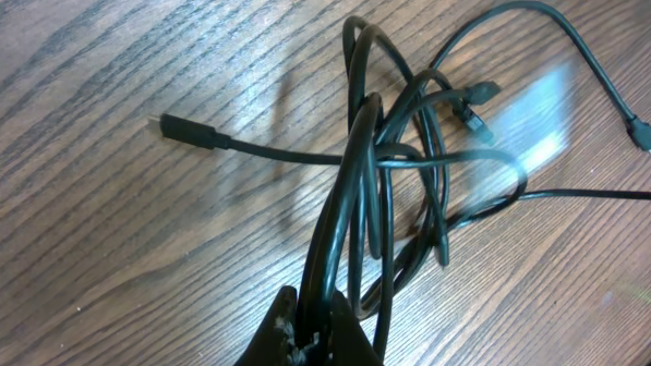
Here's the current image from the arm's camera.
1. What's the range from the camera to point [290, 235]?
7.7in.
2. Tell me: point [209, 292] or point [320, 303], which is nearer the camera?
Point [320, 303].
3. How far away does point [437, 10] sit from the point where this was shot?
8.0in.
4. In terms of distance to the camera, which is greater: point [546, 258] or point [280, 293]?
Point [546, 258].
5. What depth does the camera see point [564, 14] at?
9.3in.
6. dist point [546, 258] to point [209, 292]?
9.7in.
